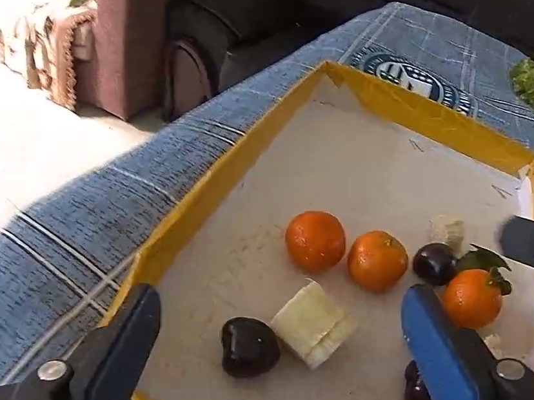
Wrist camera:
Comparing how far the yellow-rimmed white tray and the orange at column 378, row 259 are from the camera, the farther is the yellow-rimmed white tray.
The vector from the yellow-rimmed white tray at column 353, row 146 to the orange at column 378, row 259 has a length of five inches.
